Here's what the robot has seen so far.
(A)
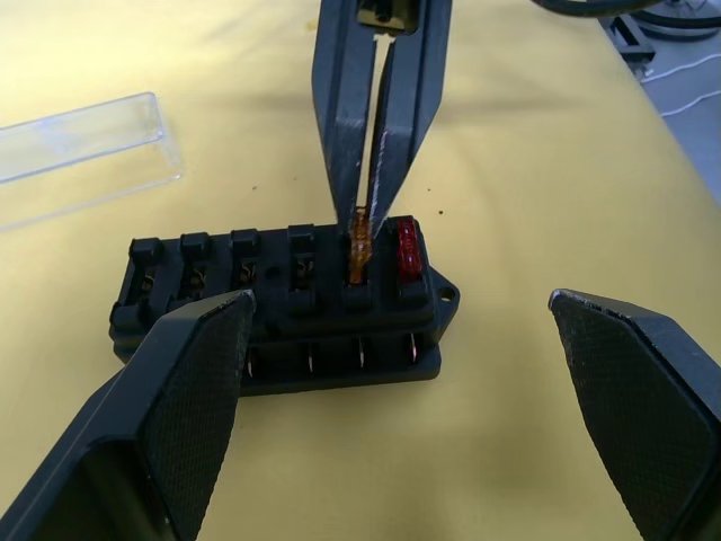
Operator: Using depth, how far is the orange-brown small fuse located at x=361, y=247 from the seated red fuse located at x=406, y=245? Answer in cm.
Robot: approximately 1.4 cm
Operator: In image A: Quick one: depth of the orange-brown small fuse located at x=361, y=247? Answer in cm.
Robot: approximately 11.5 cm
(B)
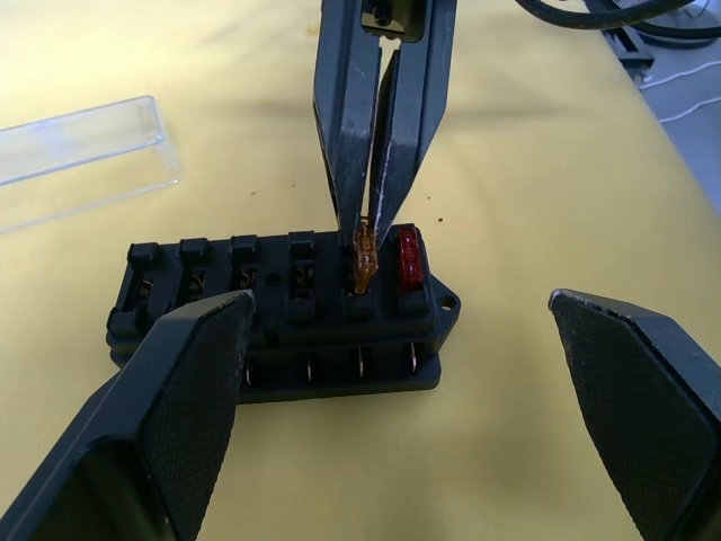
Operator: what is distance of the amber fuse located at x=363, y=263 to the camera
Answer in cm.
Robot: approximately 11.1 cm
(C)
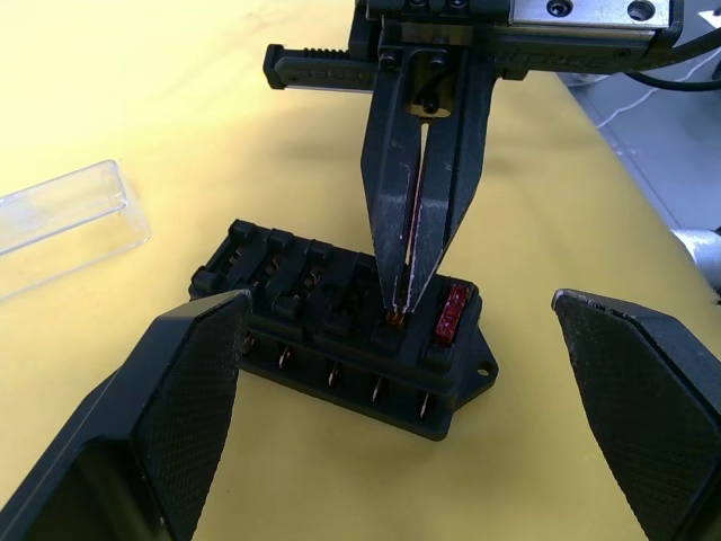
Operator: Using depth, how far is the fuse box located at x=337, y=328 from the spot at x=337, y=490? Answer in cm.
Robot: approximately 4.6 cm
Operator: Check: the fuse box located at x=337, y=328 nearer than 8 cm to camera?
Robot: no
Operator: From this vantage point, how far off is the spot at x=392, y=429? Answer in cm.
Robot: approximately 13.6 cm
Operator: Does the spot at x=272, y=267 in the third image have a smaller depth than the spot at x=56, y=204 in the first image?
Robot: yes
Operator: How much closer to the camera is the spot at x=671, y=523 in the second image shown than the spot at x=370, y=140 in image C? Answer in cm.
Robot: 6.1 cm
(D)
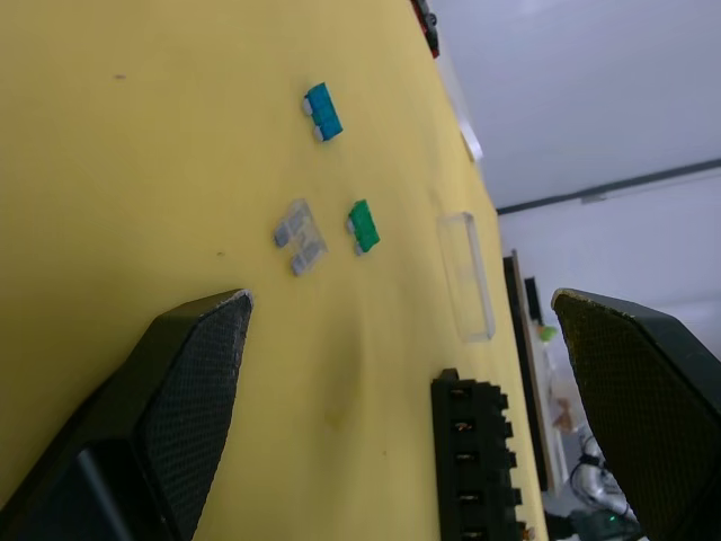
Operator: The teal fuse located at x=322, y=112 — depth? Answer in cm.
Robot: approximately 15.7 cm
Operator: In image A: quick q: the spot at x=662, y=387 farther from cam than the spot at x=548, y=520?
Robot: no
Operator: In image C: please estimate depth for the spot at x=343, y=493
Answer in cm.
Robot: approximately 12.5 cm
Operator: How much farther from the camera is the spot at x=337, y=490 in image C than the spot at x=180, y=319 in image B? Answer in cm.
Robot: 5.0 cm
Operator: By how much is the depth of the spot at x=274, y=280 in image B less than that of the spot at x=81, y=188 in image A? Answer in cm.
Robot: 6.3 cm
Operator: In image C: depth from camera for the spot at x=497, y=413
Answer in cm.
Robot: approximately 13.6 cm
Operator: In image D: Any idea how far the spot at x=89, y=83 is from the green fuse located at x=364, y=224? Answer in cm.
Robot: approximately 11.0 cm
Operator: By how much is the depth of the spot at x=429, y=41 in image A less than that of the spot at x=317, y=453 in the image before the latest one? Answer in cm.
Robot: 2.5 cm
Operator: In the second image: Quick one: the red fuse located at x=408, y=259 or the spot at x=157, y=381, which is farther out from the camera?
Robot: the red fuse located at x=408, y=259
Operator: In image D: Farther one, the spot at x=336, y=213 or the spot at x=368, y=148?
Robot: the spot at x=368, y=148
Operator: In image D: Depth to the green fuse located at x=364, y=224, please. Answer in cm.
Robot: approximately 17.3 cm
